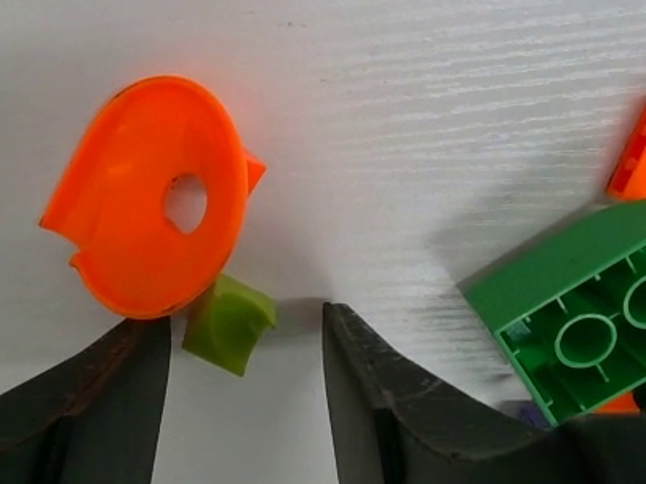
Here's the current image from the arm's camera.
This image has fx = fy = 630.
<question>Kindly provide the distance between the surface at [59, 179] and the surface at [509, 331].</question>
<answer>Approximately 0.105 m</answer>
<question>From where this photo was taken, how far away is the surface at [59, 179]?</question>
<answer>Approximately 0.136 m</answer>
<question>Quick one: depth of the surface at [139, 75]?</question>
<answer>Approximately 0.130 m</answer>
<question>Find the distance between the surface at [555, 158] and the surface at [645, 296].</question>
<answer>Approximately 0.036 m</answer>
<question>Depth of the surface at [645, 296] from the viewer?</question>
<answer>Approximately 0.142 m</answer>
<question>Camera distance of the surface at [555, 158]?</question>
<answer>Approximately 0.147 m</answer>
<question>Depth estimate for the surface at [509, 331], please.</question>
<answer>Approximately 0.140 m</answer>
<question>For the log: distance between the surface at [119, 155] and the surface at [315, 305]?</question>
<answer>Approximately 0.059 m</answer>
